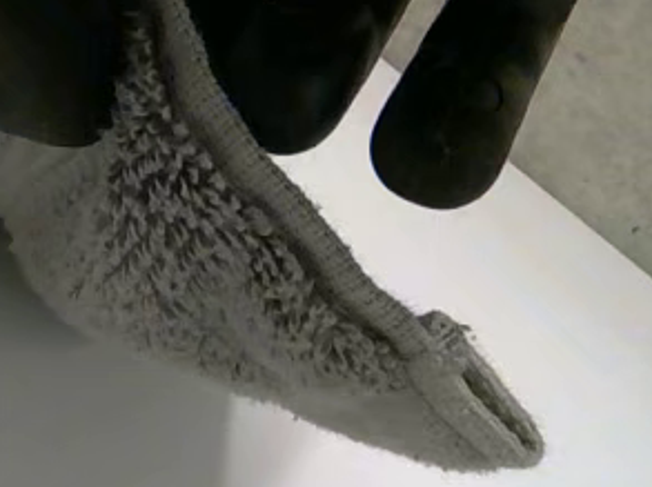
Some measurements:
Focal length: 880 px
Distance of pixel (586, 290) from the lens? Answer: 53.4cm.
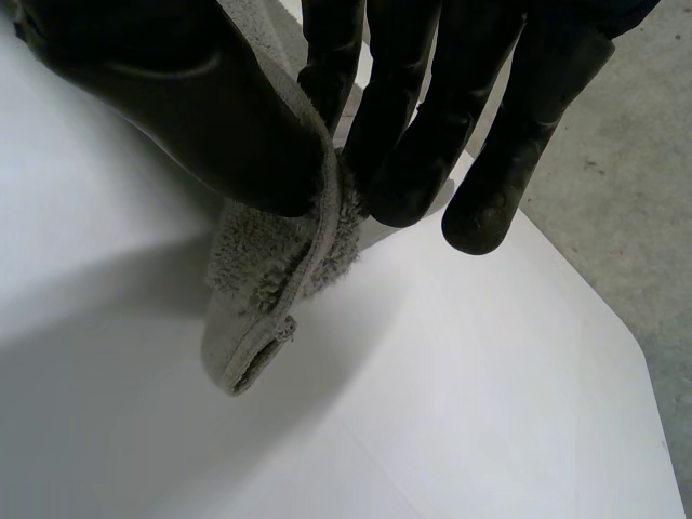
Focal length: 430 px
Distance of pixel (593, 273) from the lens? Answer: 61.0cm.
